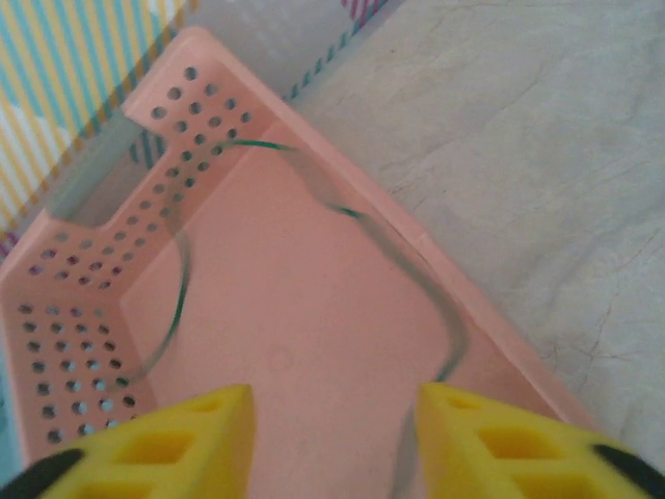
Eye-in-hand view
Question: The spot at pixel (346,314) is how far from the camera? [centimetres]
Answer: 22.1cm

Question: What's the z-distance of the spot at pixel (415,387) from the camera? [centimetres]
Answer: 19.6cm

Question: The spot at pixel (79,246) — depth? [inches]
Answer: 10.5in

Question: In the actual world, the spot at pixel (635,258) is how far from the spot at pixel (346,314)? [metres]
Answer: 0.134m

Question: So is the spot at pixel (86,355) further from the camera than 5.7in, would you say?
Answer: yep

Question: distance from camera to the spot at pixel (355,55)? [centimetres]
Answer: 26.7cm

